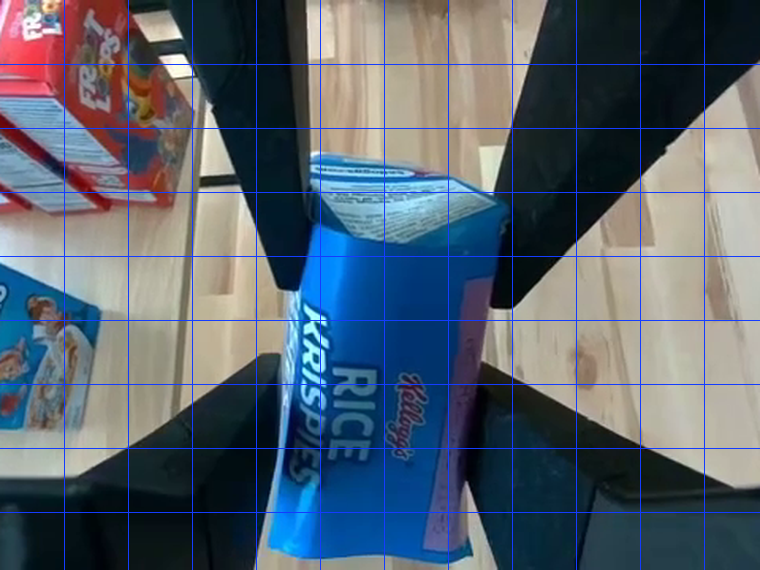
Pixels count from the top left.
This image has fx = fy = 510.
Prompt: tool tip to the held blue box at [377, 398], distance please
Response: 0.029 metres.

